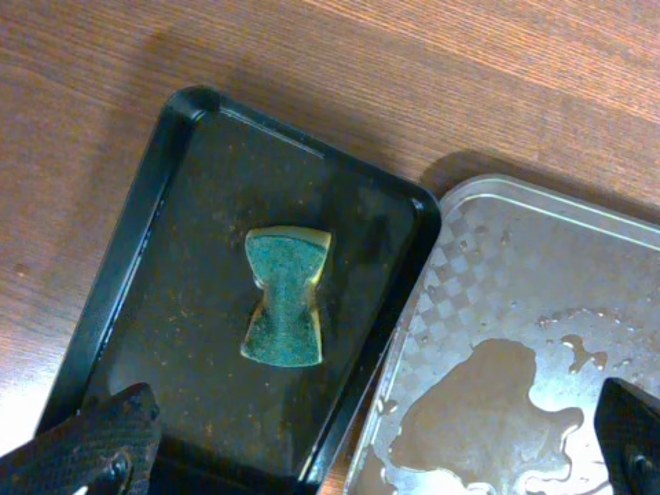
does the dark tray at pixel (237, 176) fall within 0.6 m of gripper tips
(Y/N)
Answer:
Y
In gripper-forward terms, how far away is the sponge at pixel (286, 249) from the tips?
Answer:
About 189 mm along the axis.
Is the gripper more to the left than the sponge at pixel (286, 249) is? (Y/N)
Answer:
N
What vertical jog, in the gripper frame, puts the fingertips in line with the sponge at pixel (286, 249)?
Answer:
For the arm to point straight at the sponge at pixel (286, 249), its up/down shift in the gripper's own frame is 56 mm down.
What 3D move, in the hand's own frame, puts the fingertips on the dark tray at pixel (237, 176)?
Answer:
Shift 102 mm to the left, 20 mm down and 232 mm forward.
